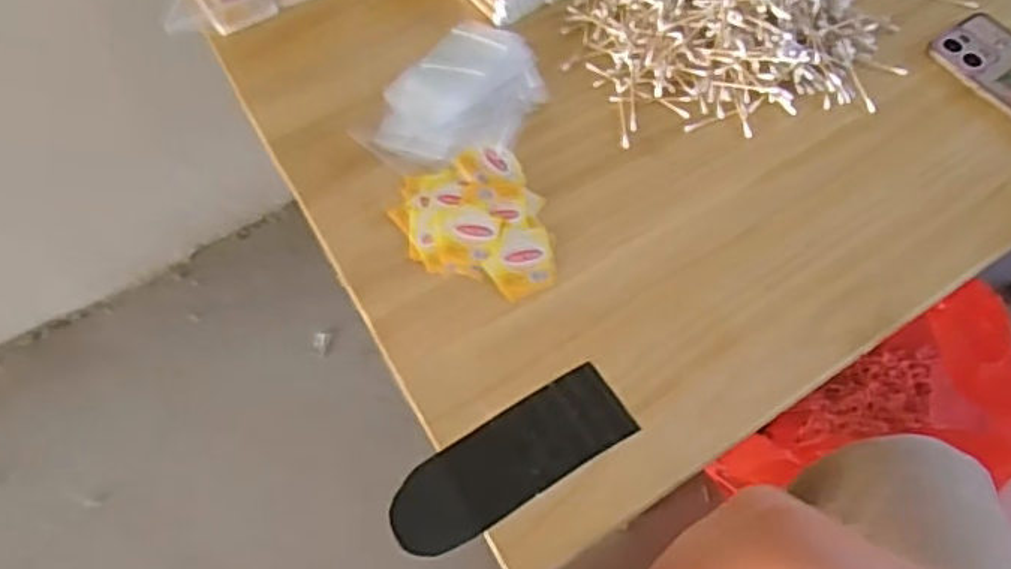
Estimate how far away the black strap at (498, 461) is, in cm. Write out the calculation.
Edges: (394, 538), (615, 393)
Physical span ≈ 17.9 cm
Span in pixels = sqrt((615 - 394)^2 + (538 - 393)^2) = 264 px
Focal length ≈ 850 px
Depth = focal length * physical span / span in pixels = 850 * 17.9 / 264 = 57.6 cm
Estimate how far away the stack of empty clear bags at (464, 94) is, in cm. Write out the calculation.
Edges: (386, 156), (523, 39)
Physical span ≈ 15.9 cm
Span in pixels = sqrt((523 - 386)^2 + (156 - 39)^2) = 180 px
Depth = focal length * physical span / span in pixels = 850 * 15.9 / 180 = 75.1 cm
